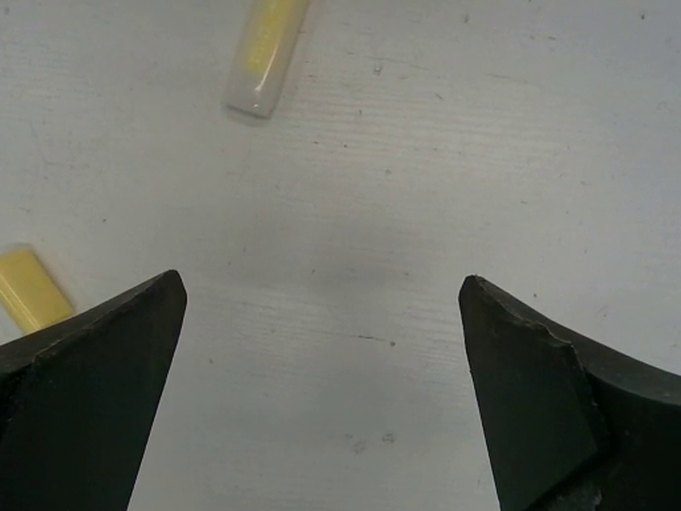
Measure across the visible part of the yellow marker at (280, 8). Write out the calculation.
True span ≈ 2.4 cm
Edges: (253, 0), (304, 16)
Span in pixels = √((304 - 253)² + (16 - 0)²) = 53 px
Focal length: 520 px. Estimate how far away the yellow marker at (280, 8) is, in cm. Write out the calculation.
Distance from the camera = focal length × true span / span in pixels = 520 × 2.4 / 53 = 23.5 cm
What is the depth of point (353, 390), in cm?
25.6
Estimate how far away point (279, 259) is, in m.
0.253
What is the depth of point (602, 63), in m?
0.242
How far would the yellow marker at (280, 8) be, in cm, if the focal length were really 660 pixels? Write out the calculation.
Distance from the camera = focal length × true span / span in pixels = 660 × 2.4 / 53 = 29.9 cm
